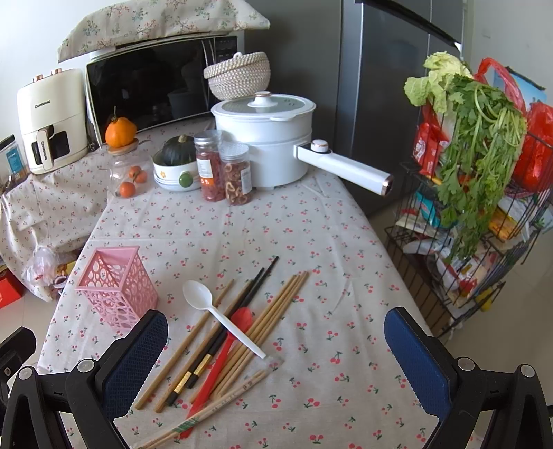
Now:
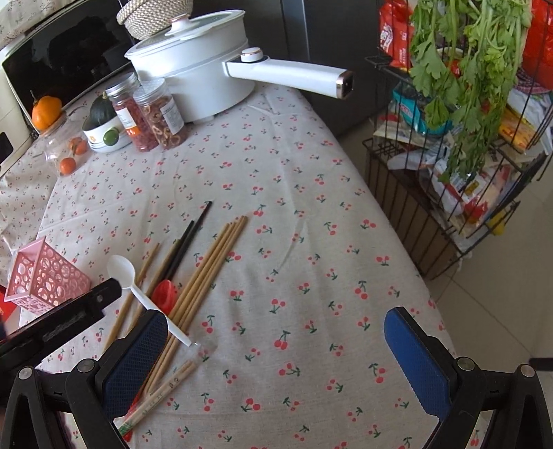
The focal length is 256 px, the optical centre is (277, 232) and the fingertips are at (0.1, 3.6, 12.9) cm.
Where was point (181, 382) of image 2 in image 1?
[253, 386]
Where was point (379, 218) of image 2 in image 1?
[401, 285]
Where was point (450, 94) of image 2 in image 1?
[459, 204]
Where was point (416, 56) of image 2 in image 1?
[443, 178]
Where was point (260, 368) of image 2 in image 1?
[319, 376]
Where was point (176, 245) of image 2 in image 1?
[249, 283]
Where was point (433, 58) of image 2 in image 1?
[453, 181]
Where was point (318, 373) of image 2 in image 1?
[361, 380]
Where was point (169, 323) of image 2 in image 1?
[245, 339]
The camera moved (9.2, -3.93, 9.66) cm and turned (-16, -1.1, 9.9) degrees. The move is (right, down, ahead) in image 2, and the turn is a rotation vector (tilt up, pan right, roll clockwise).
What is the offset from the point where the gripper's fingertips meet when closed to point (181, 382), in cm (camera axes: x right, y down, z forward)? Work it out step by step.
In image 1: (253, 386)
Lens distortion: too large to triangulate
Depth ≈ 20.1 cm
Right of the camera ≈ -9.1 cm
Down from the camera ≈ 14.3 cm
Offset = (right, down, depth) - fingertips = (-9.1, 14.3, 20.1) - (0.1, 3.6, 12.9) = (-9.2, 10.7, 7.2) cm
Between the fingers? no
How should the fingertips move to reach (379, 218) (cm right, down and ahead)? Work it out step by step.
In image 1: (401, 285)
Lens distortion: too large to triangulate
Depth ≈ 27.0 cm
Right of the camera ≈ 11.4 cm
Down from the camera ≈ -1.5 cm
Offset = (right, down, depth) - fingertips = (11.4, -1.5, 27.0) - (0.1, 3.6, 12.9) = (11.3, -5.1, 14.1) cm
Between the fingers? no
